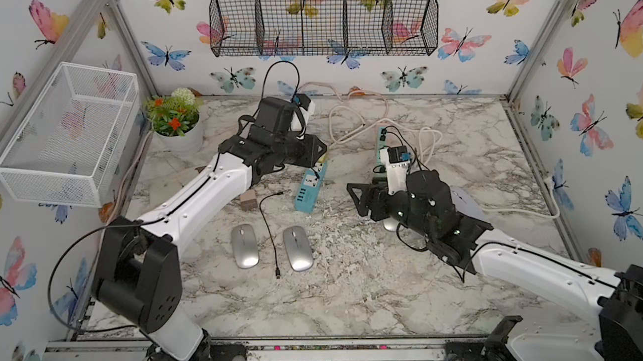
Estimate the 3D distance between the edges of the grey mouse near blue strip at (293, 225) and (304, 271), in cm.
11.1
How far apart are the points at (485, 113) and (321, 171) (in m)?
0.579
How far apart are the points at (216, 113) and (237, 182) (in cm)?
67.4
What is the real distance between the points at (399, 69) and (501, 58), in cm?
31.2
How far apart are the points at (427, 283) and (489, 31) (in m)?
0.711
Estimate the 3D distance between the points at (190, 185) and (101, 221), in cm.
61.2
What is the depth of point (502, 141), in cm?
112.8
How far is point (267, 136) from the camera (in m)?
0.656
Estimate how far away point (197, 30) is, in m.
1.080
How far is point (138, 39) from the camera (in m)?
1.099
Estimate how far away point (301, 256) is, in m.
0.892
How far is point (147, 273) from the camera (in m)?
0.435
